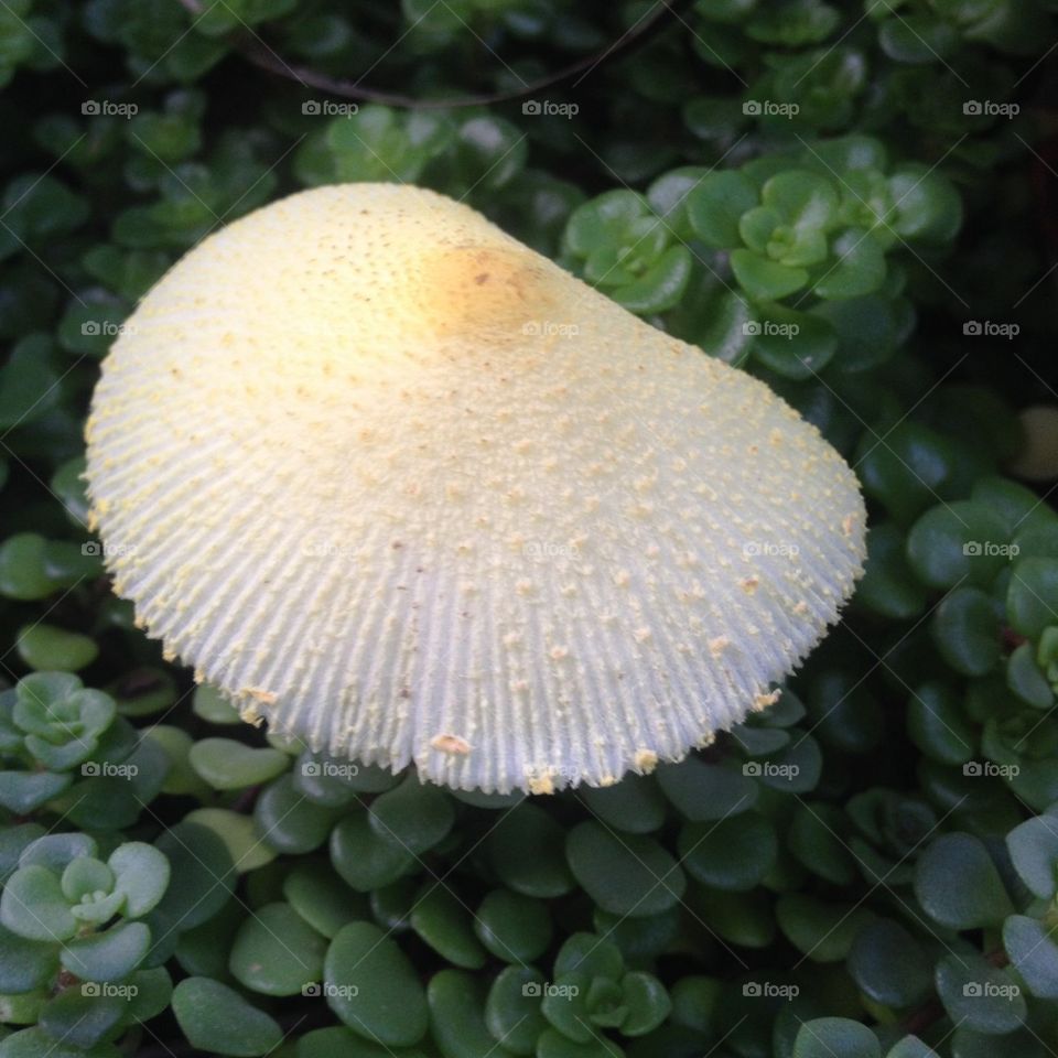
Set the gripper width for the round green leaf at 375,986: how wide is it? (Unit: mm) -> 8 mm
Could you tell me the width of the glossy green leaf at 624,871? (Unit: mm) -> 7 mm
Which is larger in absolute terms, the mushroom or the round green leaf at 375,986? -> the mushroom
